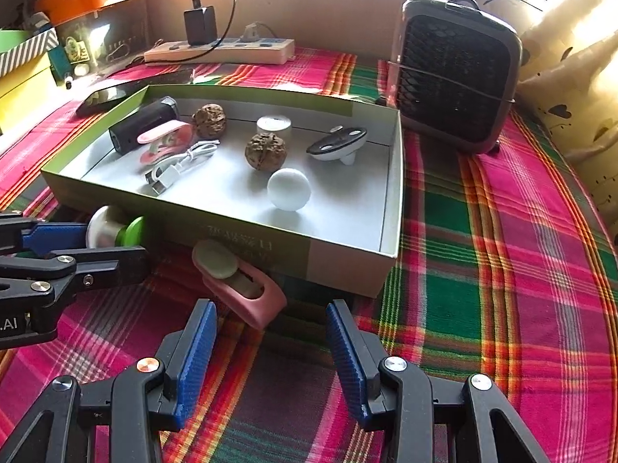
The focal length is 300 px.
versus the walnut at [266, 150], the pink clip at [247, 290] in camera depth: closer
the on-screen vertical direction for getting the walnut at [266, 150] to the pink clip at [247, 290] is down
